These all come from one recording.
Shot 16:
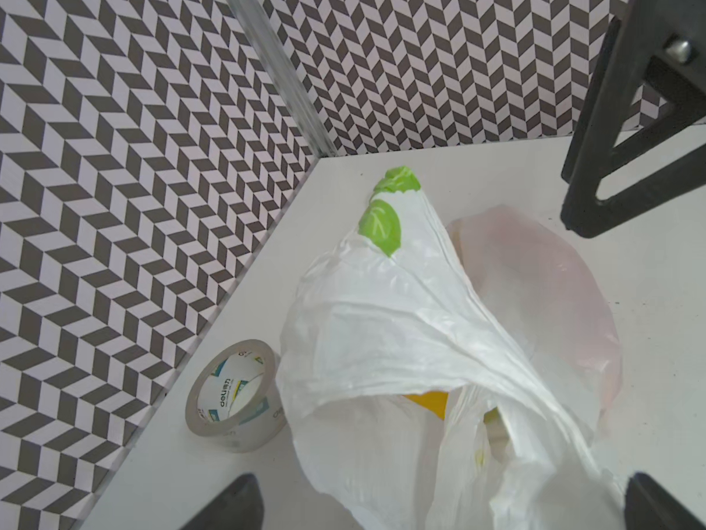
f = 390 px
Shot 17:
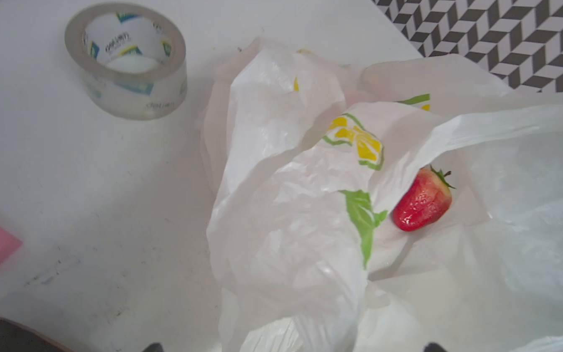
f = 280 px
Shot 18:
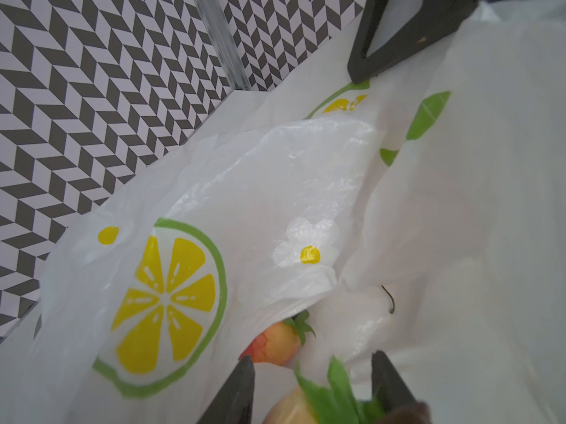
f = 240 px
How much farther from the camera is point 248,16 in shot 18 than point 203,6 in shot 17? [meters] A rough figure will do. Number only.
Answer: 0.08
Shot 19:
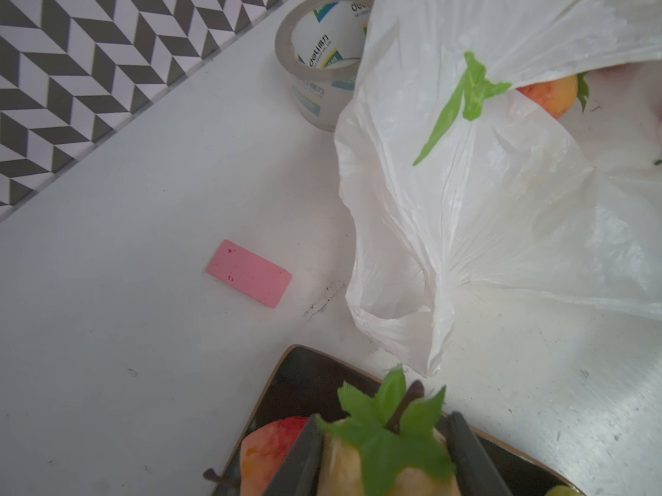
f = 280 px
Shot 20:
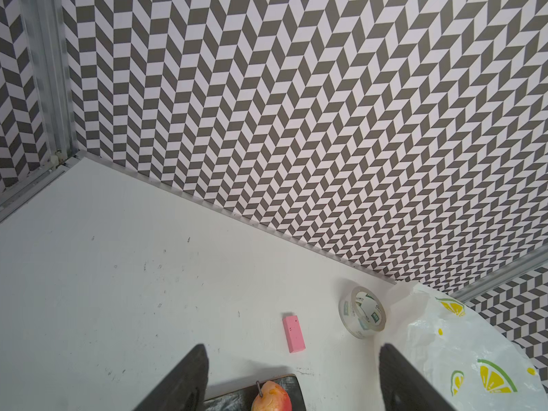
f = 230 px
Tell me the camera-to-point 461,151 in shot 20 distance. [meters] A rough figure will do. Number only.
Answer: 0.46
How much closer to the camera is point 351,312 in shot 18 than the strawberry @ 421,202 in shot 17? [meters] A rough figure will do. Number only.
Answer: 0.09
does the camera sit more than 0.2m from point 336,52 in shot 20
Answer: yes
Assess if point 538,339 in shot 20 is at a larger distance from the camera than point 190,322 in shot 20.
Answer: yes
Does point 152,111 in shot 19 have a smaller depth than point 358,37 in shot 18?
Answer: no
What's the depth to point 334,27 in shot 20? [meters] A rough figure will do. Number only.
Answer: 0.36
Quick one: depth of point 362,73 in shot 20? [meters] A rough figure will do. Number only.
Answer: 0.39
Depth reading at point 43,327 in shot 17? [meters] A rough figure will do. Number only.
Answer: 0.21
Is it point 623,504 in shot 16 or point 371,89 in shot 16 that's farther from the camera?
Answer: point 371,89 in shot 16
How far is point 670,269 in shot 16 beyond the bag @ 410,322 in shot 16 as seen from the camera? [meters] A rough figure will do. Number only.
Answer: 0.20
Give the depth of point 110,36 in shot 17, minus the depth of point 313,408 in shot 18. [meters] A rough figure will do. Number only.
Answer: 0.23
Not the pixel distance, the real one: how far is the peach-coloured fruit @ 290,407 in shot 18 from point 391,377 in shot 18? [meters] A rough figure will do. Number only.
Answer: 0.04
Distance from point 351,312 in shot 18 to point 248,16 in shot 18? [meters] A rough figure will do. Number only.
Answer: 0.54
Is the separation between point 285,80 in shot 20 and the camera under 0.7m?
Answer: yes
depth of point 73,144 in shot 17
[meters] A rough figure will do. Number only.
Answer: 0.28
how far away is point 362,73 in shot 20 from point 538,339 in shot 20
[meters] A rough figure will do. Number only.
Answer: 0.81
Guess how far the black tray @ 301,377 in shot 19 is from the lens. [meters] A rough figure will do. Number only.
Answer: 0.18
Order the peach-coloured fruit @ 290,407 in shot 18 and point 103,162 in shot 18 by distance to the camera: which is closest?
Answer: peach-coloured fruit @ 290,407 in shot 18
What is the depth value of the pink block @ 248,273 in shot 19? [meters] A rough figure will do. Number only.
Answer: 0.22
